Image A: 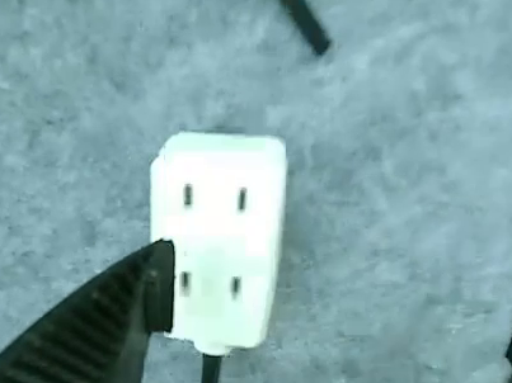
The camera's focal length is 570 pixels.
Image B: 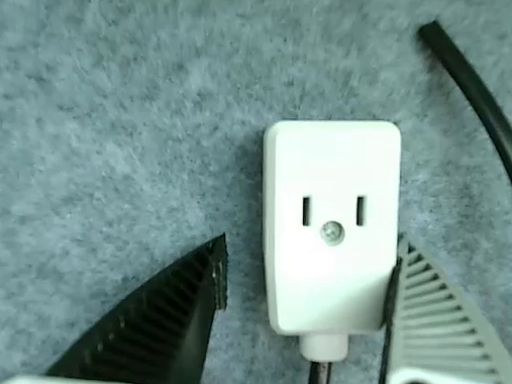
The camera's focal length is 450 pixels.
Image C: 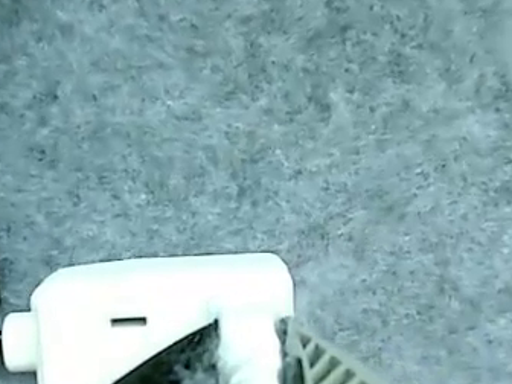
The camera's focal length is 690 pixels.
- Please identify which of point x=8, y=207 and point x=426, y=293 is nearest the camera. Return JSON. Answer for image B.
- {"estimate": "point x=426, y=293"}
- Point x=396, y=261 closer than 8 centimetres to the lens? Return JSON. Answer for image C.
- {"estimate": false}
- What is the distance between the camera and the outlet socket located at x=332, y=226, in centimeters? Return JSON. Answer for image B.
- {"estimate_cm": 11.4}
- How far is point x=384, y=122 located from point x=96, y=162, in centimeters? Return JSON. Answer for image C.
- {"estimate_cm": 5.2}
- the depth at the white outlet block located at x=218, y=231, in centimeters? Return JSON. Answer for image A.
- {"estimate_cm": 12.9}
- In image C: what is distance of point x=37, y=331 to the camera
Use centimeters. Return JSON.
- {"estimate_cm": 12.3}
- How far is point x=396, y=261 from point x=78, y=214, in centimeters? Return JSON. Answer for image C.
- {"estimate_cm": 6.0}
